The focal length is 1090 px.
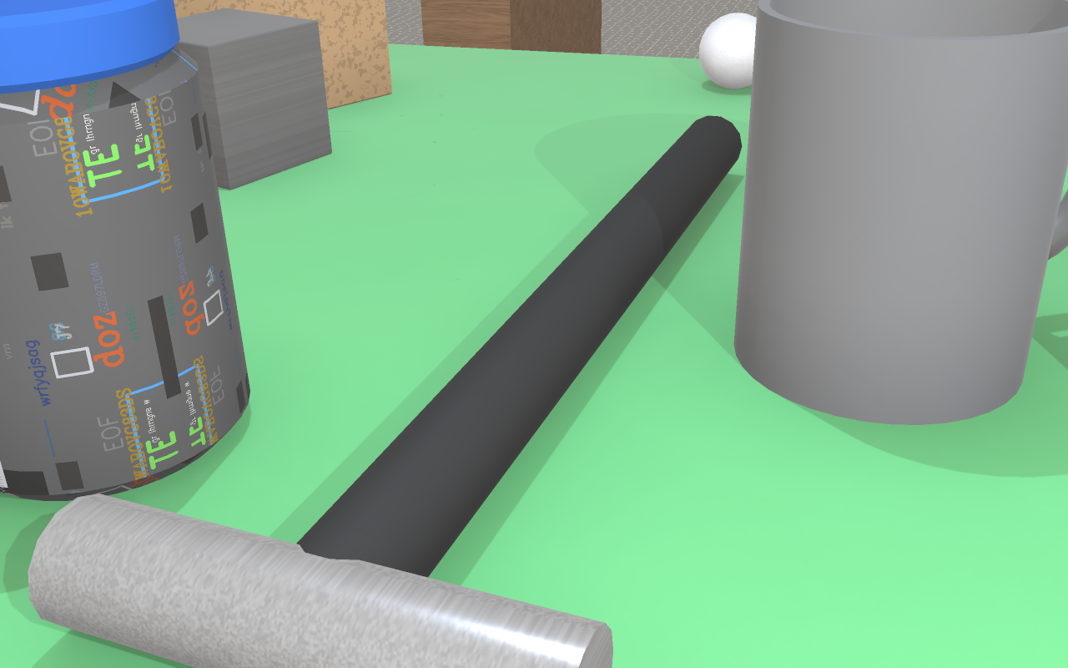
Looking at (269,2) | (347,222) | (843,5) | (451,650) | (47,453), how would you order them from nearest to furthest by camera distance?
(451,650)
(47,453)
(843,5)
(347,222)
(269,2)

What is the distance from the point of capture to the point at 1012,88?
246 mm

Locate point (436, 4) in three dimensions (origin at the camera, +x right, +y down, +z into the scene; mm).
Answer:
(-147, -497, 1642)

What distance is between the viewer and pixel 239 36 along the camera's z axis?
1.483 feet

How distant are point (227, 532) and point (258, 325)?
0.482ft

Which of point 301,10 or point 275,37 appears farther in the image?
point 301,10

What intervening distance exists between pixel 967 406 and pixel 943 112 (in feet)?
0.27

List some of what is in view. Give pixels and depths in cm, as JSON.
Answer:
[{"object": "ball", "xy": [729, 50], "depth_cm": 57.2}]

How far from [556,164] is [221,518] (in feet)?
0.90

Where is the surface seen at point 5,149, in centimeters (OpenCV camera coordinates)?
(-10.6, -3.7, 21.9)

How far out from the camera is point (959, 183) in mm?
255

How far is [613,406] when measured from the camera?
0.30 metres

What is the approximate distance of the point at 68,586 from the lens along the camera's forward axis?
206 millimetres

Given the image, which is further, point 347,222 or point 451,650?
point 347,222

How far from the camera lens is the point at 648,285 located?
367 millimetres

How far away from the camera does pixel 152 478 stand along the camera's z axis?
0.869ft

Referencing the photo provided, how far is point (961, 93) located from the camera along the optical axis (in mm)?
246

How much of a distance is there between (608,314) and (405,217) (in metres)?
0.14
